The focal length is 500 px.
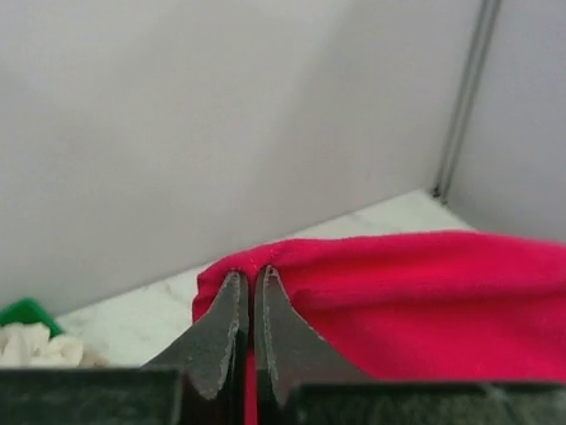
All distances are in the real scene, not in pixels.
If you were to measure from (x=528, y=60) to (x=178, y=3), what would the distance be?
2.092ft

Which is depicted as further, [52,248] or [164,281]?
[164,281]

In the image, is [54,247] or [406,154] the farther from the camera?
[406,154]

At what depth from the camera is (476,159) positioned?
108.7 cm

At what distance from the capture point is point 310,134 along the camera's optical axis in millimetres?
903

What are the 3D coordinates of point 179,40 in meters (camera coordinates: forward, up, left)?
(0.683, 0.238, 0.143)

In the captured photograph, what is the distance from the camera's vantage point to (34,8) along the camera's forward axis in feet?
1.87

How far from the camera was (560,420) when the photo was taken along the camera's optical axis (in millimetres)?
33

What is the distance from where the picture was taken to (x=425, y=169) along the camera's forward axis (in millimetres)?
1140

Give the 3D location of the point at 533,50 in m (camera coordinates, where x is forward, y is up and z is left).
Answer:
(0.905, 0.289, -0.445)

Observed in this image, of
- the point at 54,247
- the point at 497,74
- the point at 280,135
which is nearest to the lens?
the point at 54,247

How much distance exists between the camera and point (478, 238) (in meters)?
0.17

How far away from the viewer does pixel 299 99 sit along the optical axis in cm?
84.8

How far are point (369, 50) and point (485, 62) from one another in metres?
0.28

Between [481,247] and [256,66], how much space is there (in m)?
0.66

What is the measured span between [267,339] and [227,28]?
0.69 metres

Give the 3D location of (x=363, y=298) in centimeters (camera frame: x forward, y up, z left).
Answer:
(16.0, -2.7, -2.5)

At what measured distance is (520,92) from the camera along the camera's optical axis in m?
0.95

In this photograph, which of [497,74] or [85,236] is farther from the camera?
[497,74]

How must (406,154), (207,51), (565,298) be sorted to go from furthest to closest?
(406,154)
(207,51)
(565,298)

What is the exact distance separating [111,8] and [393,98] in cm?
55.0

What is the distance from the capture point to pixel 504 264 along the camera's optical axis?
0.17 m

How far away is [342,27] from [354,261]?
0.73 metres
